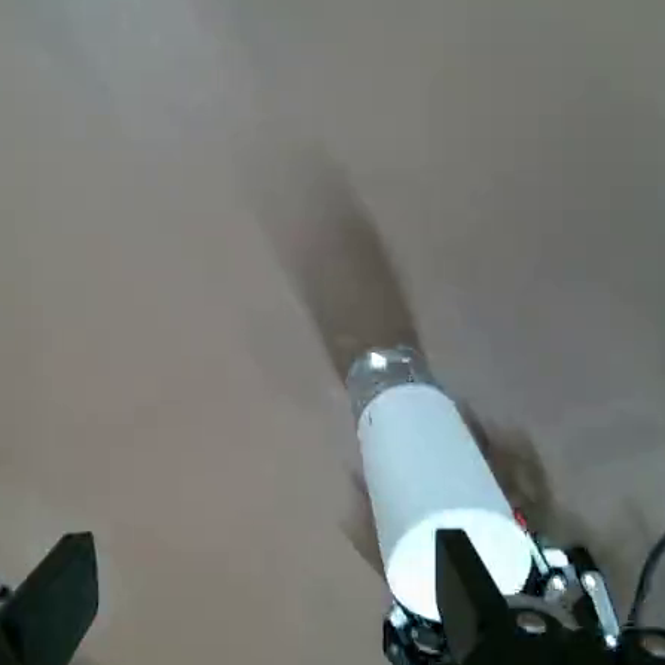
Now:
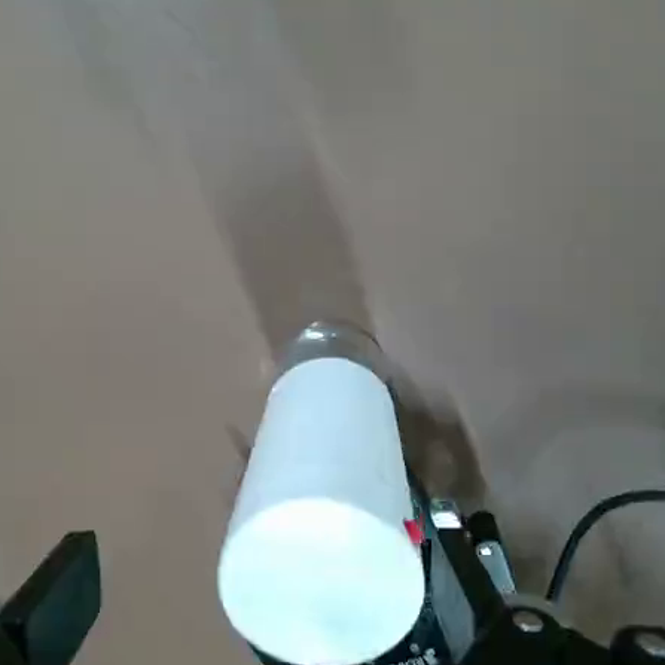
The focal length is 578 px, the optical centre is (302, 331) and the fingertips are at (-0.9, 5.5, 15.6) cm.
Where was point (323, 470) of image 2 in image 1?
[447, 486]
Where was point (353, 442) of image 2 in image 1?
[457, 459]
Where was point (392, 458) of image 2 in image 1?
[485, 473]
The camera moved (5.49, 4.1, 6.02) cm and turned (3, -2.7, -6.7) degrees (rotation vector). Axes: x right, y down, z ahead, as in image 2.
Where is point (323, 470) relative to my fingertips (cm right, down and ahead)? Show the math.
Same point in image 1: (447, 486)
Lens distortion: small
With the camera's turn undone = (447, 486) rotated by (-3, 2.7, 6.7) degrees = (457, 539)
Shift in x = 457 − 323 = 134 px
Pixels from centre = 457 − 302 = 155 px
Depth = (focal length × move right − pixels from centre × move ahead) ÷ shift = (578 × 5.49 − 155 × 6.02) ÷ 134 = (3173.22 − 933.1) ÷ 134 = 2240.12 ÷ 134 = 16.7 cm
Right of the camera = (x − centre x) × depth ÷ focal length = (323 − 302) × 16.7 ÷ 578 = 0.6 cm
Down from the camera = (y − centre y) × depth ÷ focal length = (470 − 331) × 16.7 ÷ 578 = 4.0 cm
From the fingertips = (right, down, depth) − fingertips = (0.6, 4.0, 16.7) − (-0.9, 5.5, 15.6) = (1.5, -1.5, 1.1) cm
Between the fingers? maybe
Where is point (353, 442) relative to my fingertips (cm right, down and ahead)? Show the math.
Same point in image 1: (457, 459)
Lens distortion: small
With the camera's turn undone = (457, 459) rotated by (-3, 2.7, 6.7) degrees = (471, 512)
Shift in x = 471 − 353 = 118 px
Pixels from centre = 471 − 302 = 169 px
Depth = (focal length × move right − pixels from centre × move ahead) ÷ shift = (578 × 5.49 − 169 × 6.02) ÷ 118 = (3173.22 − 1017.38) ÷ 118 = 2155.84 ÷ 118 = 18.3 cm
Right of the camera = (x − centre x) × depth ÷ focal length = (353 − 302) × 18.3 ÷ 578 = 1.6 cm
Down from the camera = (y − centre y) × depth ÷ focal length = (442 − 331) × 18.3 ÷ 578 = 3.5 cm
From the fingertips = (right, down, depth) − fingertips = (1.6, 3.5, 18.3) − (-0.9, 5.5, 15.6) = (2.5, -2.0, 2.7) cm
Between the fingers? no
